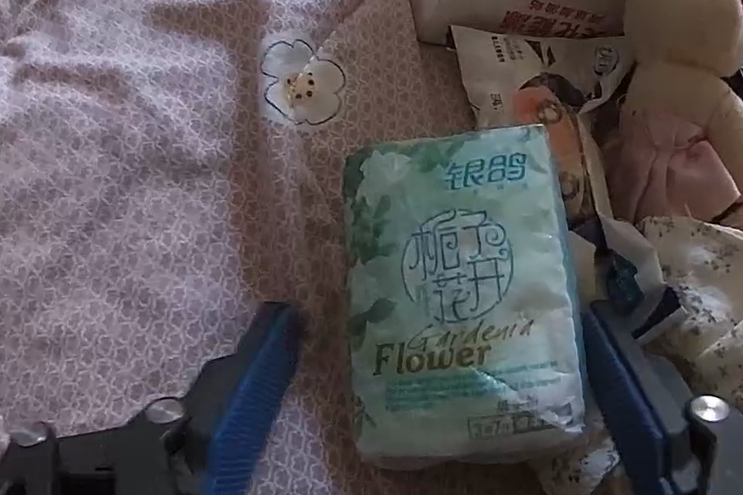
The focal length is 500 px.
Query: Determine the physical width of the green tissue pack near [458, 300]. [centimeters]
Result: approximately 5.2 cm
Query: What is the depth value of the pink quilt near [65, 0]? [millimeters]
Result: approximately 128 mm
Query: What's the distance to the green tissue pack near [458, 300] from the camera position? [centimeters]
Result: approximately 10.2 cm
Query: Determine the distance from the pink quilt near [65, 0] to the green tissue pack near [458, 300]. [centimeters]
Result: approximately 16.1 cm
